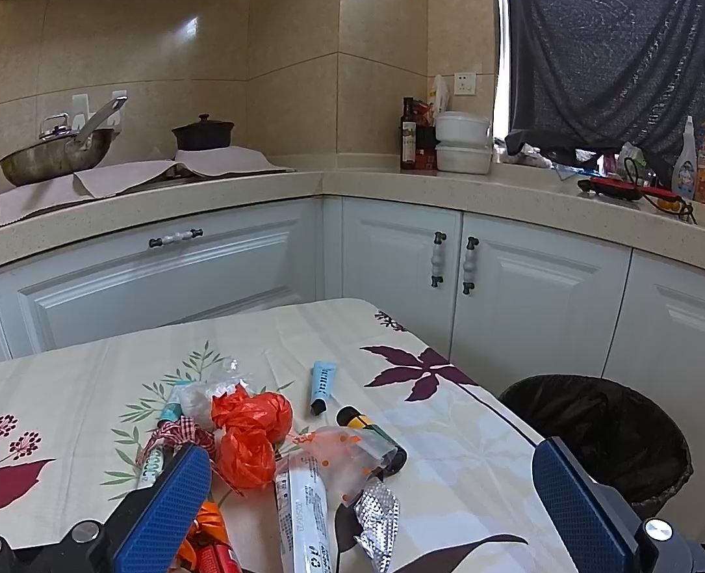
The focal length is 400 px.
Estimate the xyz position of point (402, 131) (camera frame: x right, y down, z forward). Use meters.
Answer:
(0.151, -0.490, 1.185)

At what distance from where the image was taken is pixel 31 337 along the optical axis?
56.7 cm

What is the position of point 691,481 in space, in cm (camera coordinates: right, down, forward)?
(66.1, 35.5, 49.3)

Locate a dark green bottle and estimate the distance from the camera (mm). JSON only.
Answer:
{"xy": [375, 439], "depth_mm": 258}

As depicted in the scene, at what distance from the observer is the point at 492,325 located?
0.784 meters

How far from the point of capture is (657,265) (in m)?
0.522

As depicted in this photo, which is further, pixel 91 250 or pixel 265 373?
pixel 91 250

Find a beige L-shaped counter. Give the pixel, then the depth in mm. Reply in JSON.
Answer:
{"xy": [365, 185], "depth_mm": 918}

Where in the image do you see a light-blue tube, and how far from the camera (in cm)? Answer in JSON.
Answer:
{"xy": [321, 384], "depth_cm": 36.4}

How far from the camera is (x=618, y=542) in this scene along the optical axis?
0.181 feet

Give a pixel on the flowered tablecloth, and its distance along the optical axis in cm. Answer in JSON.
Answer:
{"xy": [40, 393], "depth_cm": 35.0}

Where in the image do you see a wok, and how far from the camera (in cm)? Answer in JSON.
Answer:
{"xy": [56, 156], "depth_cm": 67.6}

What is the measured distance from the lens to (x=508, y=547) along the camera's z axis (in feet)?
0.648

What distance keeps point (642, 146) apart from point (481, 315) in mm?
802

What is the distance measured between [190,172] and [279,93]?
0.610m

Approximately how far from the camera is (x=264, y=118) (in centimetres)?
131.5

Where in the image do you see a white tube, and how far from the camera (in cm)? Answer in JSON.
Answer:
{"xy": [303, 523], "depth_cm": 19.3}

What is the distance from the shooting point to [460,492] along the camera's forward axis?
24.8 centimetres

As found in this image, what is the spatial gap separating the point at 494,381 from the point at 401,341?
0.435 metres

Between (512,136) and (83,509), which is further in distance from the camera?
(512,136)

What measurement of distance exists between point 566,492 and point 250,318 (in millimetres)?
509

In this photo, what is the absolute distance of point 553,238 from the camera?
2.142 feet

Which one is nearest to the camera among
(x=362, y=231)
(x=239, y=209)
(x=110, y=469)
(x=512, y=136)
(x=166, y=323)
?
(x=110, y=469)
